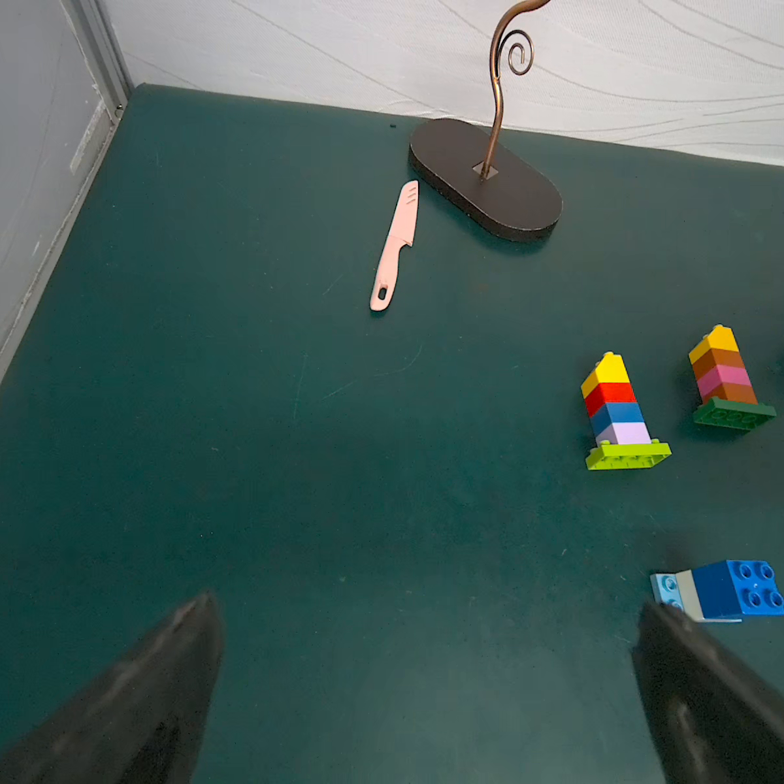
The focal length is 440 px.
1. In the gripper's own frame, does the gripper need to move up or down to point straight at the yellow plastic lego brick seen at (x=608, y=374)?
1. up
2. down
2
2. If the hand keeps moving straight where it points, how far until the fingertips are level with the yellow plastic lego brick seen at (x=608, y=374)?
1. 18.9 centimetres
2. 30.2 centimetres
2
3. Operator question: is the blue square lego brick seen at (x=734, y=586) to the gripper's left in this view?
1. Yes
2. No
2
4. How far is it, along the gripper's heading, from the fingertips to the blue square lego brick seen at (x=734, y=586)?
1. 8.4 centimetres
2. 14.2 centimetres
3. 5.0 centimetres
2
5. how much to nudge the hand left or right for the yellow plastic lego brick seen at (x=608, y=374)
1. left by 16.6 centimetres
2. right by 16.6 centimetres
2
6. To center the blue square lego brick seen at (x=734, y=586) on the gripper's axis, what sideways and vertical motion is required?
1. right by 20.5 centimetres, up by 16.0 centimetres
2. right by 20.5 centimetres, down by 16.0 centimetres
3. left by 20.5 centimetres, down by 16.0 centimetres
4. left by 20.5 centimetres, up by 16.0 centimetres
2
